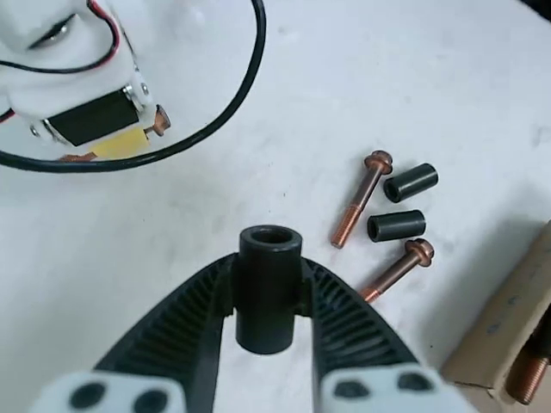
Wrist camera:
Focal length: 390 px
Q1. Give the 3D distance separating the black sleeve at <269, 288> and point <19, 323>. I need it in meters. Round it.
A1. 0.17

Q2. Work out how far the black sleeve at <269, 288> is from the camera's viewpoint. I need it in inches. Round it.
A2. 5

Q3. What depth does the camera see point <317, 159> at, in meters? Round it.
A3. 0.28

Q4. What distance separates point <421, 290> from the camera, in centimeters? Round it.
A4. 26

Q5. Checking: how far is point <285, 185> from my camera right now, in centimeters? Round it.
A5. 27

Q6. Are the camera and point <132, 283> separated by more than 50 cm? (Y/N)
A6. N.

